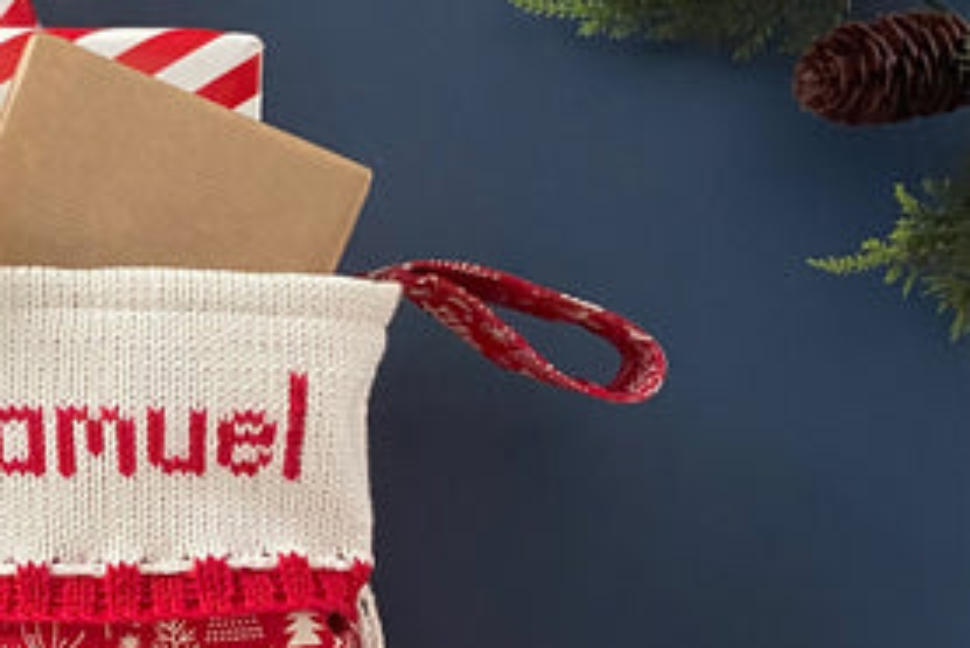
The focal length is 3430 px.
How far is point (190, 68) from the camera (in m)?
1.30
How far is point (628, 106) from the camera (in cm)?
139.4
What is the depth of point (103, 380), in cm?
124.6
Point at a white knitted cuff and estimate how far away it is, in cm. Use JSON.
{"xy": [89, 422], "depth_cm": 124.8}
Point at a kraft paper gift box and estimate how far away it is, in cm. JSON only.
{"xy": [148, 180], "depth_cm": 124.8}
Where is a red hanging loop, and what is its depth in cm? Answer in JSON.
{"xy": [506, 345], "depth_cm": 132.1}
